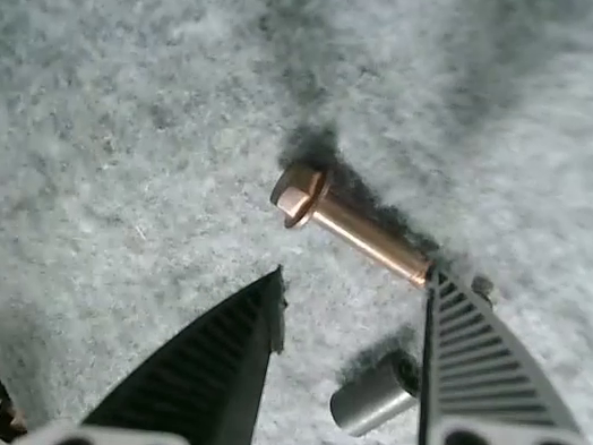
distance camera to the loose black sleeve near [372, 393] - 17.3 centimetres
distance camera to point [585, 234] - 13.8 centimetres
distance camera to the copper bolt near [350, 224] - 14.4 centimetres
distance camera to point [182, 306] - 18.3 centimetres
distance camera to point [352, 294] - 16.5 centimetres
